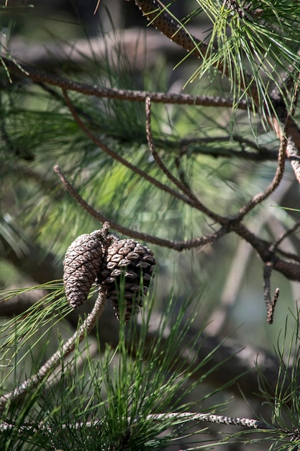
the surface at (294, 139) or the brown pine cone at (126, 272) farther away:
The surface at (294, 139).
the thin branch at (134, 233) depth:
92.3 cm.
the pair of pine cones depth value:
83.4 cm.
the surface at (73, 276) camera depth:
81.6 cm.
